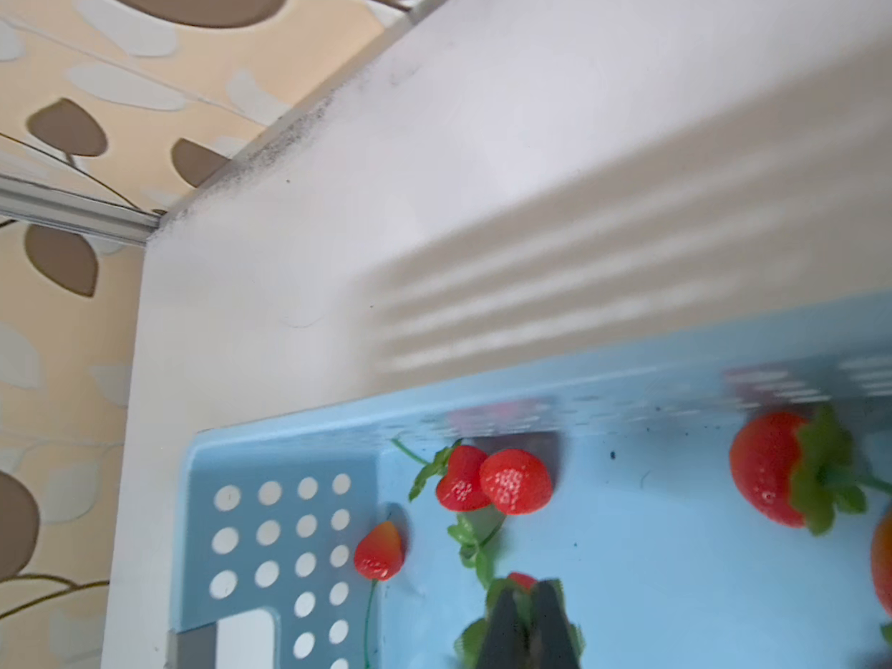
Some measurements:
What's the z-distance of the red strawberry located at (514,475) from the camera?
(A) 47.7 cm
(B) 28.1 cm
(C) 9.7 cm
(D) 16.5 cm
(D) 16.5 cm
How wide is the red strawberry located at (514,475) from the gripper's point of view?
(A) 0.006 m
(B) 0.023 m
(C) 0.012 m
(B) 0.023 m
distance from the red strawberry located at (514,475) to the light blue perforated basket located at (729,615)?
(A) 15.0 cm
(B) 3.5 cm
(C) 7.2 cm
(C) 7.2 cm
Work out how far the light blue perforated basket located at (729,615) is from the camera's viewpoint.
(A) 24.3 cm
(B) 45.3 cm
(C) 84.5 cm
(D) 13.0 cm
(D) 13.0 cm
